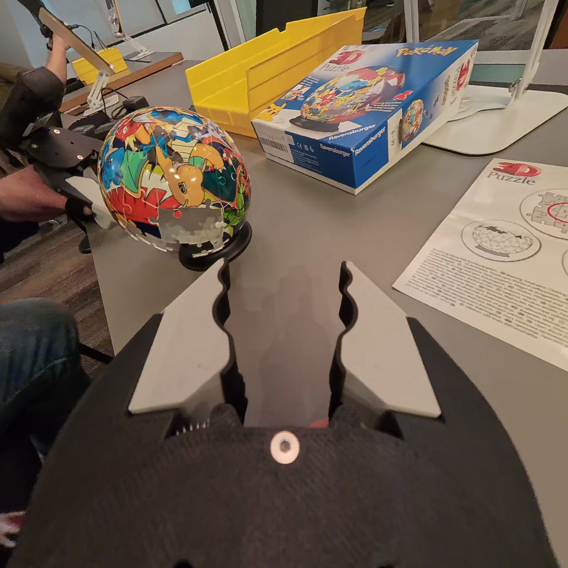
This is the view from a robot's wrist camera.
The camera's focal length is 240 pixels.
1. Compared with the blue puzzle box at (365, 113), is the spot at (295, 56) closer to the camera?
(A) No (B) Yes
(A) No
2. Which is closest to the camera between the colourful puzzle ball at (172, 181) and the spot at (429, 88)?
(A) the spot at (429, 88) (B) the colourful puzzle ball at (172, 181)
(B) the colourful puzzle ball at (172, 181)
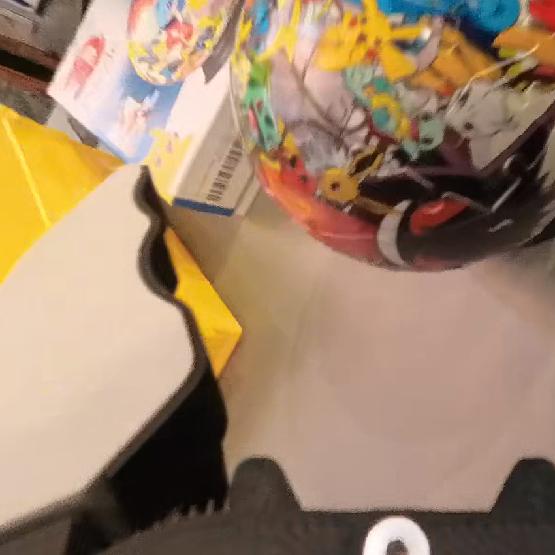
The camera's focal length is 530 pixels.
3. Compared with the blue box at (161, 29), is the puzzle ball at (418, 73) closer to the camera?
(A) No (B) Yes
(B) Yes
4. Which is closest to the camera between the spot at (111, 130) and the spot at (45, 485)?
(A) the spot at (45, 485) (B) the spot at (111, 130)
(A) the spot at (45, 485)
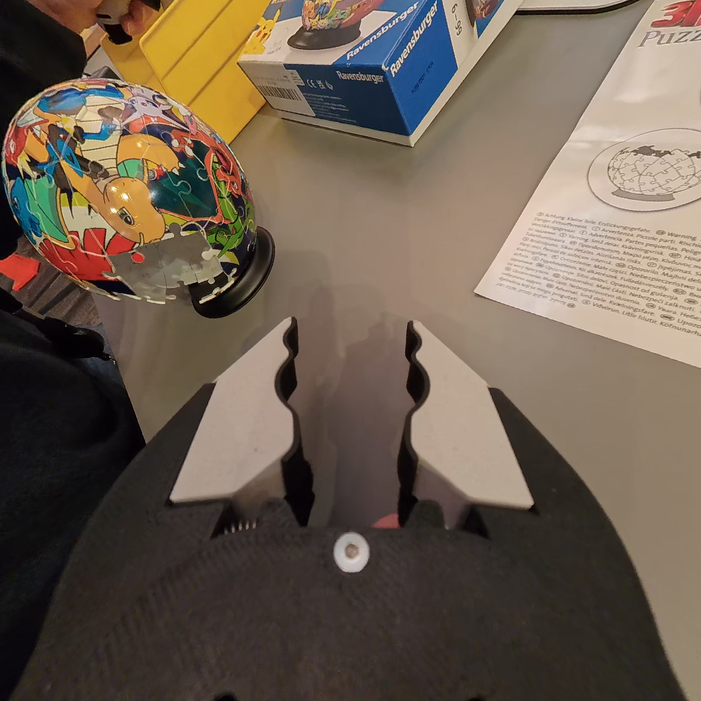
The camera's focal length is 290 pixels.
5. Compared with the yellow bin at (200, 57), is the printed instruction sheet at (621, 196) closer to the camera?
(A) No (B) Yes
(B) Yes
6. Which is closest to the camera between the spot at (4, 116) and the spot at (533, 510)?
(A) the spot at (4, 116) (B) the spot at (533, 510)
(B) the spot at (533, 510)
